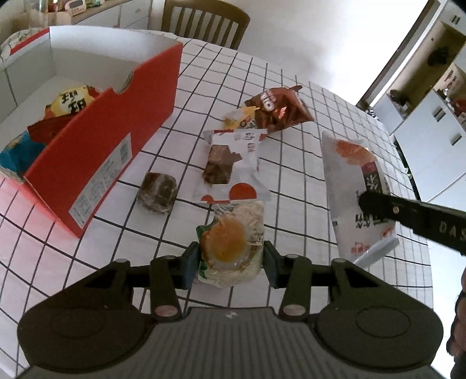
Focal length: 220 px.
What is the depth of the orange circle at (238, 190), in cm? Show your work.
True size ≈ 2.5 cm
Edge pixels: (229, 191), (255, 190)
Apparent size = √((255 − 229)² + (191 − 190)²) = 26 px
Distance = focal length × true size / apparent size = 220 × 2.5 / 26 = 21.2 cm
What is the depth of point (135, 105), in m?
0.17
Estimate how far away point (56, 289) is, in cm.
13.3
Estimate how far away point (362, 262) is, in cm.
16.1
